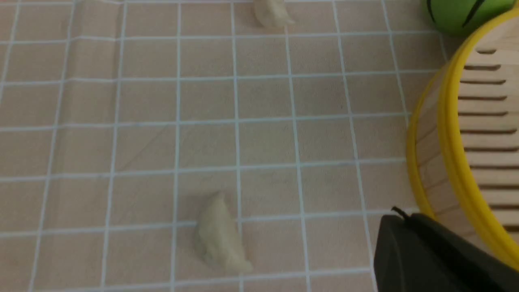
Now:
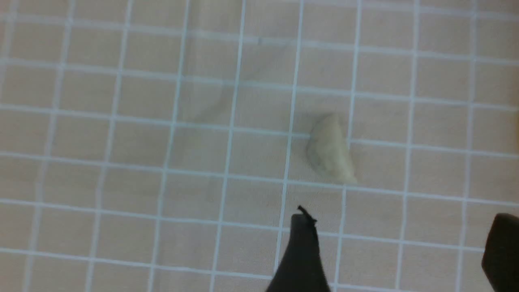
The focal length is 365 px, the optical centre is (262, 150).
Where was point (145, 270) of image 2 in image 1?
out of view
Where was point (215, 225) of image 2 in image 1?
out of view
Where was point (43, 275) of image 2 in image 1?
out of view
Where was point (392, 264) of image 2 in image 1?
out of view
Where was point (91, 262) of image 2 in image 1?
out of view
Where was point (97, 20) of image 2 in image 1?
out of view
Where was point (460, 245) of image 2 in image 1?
out of view
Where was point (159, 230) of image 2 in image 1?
out of view
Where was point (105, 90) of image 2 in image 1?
out of view
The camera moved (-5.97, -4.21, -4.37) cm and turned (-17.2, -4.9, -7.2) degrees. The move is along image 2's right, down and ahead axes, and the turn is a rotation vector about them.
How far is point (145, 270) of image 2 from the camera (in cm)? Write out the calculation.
In image 1: out of view, so can't triangulate
Estimated depth ≈ 31.3 cm
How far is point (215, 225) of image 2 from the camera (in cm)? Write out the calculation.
In image 1: out of view, so can't triangulate
Estimated depth ≈ 31.8 cm
